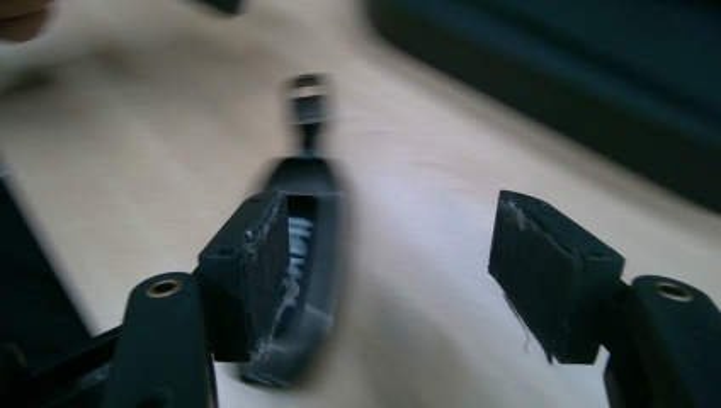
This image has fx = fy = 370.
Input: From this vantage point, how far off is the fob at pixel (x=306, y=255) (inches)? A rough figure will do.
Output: 5 inches, roughly.
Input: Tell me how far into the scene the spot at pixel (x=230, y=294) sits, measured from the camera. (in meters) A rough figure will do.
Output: 0.07 meters or so.
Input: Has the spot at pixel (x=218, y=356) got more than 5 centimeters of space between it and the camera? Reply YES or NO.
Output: YES
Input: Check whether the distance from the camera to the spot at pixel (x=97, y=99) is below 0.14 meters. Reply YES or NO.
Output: NO
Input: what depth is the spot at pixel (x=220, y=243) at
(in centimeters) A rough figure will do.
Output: Its depth is about 7 centimeters.
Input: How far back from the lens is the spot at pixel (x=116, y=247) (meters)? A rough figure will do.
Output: 0.15 meters from the camera.
